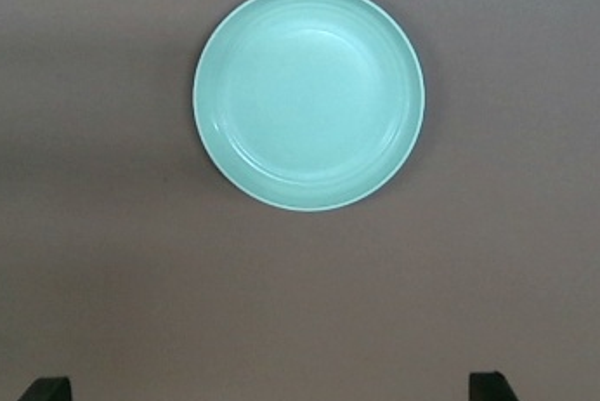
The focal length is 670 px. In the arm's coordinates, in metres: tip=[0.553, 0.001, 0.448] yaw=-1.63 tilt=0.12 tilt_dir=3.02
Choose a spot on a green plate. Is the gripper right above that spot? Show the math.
Green plate: at (309, 82)
Where the gripper would land: (313, 72)
Error right in the image ≈ -0.003 m
Error up in the image ≈ -0.009 m
Image right, in the arm's axes = (cos(yaw), sin(yaw)) = (cos(-1.63), sin(-1.63)) = (-0.059, -0.998)
Image up, in the arm's axes = (-sin(yaw), cos(yaw)) = (0.998, -0.059)
Move = error right * image right + error up * image up = -0.003 * (-0.059, -0.998) + (-0.009) * (0.998, -0.059) = (-0.009, 0.004) m
Goal = tip + move = (0.553, 0.001) + (-0.009, 0.004) = (0.544, 0.005) m
Distance to move = sqrt((-0.009)^2 + 0.004^2) = 0.010 m
Lined up (within 0.02 m)? 0.010 < 0.02, so yes
